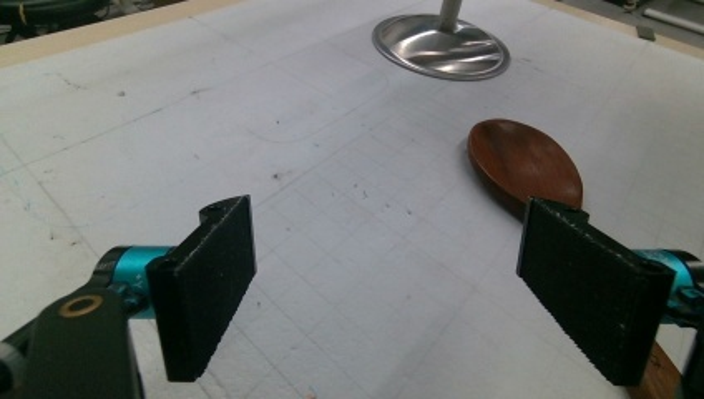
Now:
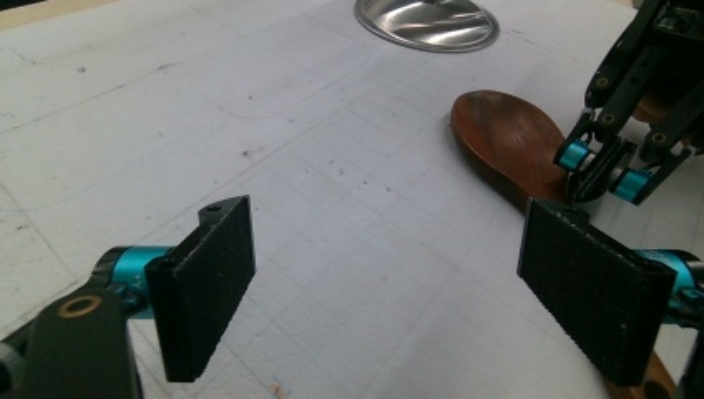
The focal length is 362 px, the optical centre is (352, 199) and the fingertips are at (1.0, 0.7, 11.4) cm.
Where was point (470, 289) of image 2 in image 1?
[488, 309]
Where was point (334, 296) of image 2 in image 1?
[362, 313]
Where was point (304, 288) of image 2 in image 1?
[335, 305]
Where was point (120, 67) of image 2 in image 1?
[156, 91]
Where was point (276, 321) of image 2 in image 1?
[310, 336]
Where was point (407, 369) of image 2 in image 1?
[432, 383]
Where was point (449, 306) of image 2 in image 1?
[469, 324]
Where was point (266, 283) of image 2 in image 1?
[299, 300]
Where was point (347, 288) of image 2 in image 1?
[374, 306]
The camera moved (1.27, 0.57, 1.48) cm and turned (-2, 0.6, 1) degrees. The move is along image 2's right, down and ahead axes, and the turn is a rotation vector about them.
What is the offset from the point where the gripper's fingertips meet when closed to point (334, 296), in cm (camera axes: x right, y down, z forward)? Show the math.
Same point in image 1: (362, 313)
Lens distortion: small
With the camera's turn undone = (362, 313) rotated by (2, -0.6, -1) degrees = (360, 299)
Disparity in x = 360 - 334 = 26 px
Pixels from centre = 360 - 352 = 8 px
Depth = (focal length * move right - pixels from centre * move ahead) / disparity = (362 * 1.27 - 8 * 1.48) / 26 = (459.74 - 11.84) / 26 = 447.9 / 26 = 17.2 cm
Right of the camera = (x - centre x) * depth / focal length = (334 - 352) * 17.2 / 362 = -0.9 cm
Down from the camera = (y - centre y) * depth / focal length = (296 - 199) * 17.2 / 362 = 4.6 cm
Offset = (right, down, depth) - fingertips = (-0.9, 4.6, 17.2) - (1.0, 0.7, 11.4) = (-1.9, 3.9, 5.8) cm
Is that point where the fingertips would close? no
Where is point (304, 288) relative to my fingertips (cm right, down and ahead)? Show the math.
Same point in image 1: (335, 305)
Lens distortion: small
With the camera's turn undone = (335, 305) rotated by (2, -0.6, -1) degrees = (333, 292)
Disparity in x = 333 - 304 = 29 px
Pixels from centre = 333 - 352 = -19 px
Depth = (focal length * move right - pixels from centre * move ahead) / disparity = (362 * 1.27 - (-19) * 1.48) / 29 = (459.74 - (-28.12)) / 29 = 487.86 / 29 = 16.8 cm
Right of the camera = (x - centre x) * depth / focal length = (304 - 352) * 16.8 / 362 = -2.2 cm
Down from the camera = (y - centre y) * depth / focal length = (288 - 199) * 16.8 / 362 = 4.1 cm
Offset = (right, down, depth) - fingertips = (-2.2, 4.1, 16.8) - (1.0, 0.7, 11.4) = (-3.2, 3.4, 5.4) cm
Is that point where the fingertips would close? no
